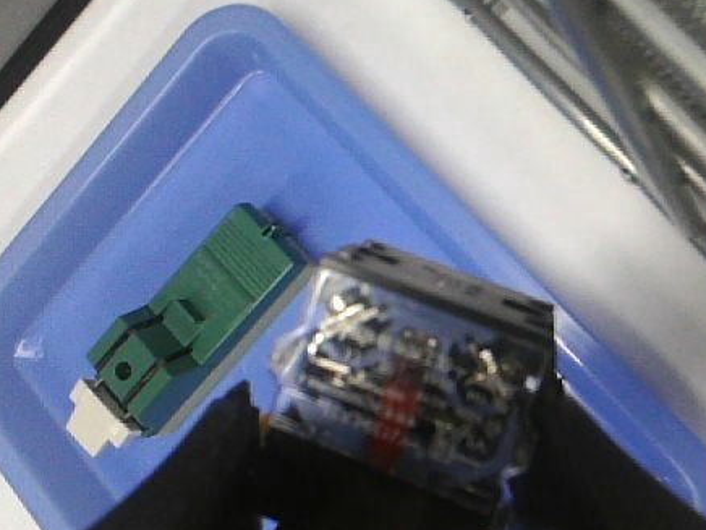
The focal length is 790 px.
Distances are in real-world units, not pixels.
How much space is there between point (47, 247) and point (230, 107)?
118 mm

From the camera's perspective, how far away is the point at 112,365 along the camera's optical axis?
0.373 metres

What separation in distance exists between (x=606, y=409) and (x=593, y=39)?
7.65 inches

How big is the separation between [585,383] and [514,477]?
0.221m

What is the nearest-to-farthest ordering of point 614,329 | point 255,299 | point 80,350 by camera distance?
1. point 614,329
2. point 255,299
3. point 80,350

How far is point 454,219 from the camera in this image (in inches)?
13.27

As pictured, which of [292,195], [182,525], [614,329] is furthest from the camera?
[292,195]

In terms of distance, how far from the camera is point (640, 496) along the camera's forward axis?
85 mm

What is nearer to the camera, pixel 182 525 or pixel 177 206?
pixel 182 525

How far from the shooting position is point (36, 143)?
0.457m

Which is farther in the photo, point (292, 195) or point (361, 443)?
point (292, 195)

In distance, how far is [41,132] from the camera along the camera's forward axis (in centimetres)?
45.6

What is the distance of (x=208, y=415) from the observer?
0.112 meters

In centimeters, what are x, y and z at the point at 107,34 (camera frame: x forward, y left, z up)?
(44.2, 13.3, 12.5)

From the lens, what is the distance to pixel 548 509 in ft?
0.323

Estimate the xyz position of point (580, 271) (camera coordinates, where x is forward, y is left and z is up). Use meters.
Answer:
(0.347, -0.101, -0.003)

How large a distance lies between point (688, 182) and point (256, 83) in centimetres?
22.1

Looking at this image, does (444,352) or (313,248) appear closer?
(444,352)

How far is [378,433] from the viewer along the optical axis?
10.5 centimetres

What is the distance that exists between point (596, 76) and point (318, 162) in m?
0.219

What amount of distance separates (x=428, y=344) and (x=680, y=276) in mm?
262

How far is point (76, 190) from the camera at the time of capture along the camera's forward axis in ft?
1.328

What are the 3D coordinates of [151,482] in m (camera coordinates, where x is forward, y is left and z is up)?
(0.092, 0.023, -0.025)
